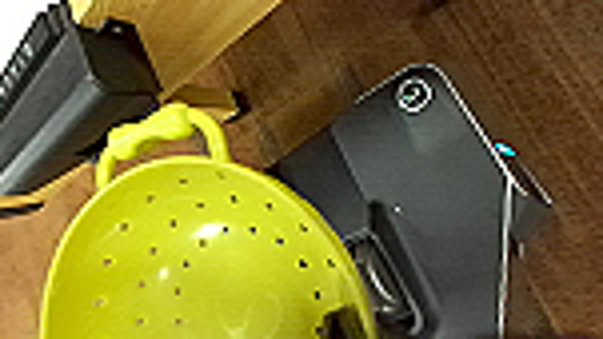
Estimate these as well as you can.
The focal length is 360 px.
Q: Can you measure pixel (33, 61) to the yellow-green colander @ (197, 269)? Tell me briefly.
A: About 22.5 centimetres, straight-line.
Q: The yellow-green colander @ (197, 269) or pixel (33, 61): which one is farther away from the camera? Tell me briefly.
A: Pixel (33, 61).
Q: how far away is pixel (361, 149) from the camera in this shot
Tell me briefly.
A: Approximately 66.9 centimetres.
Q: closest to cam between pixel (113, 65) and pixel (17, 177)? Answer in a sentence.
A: It's pixel (113, 65).
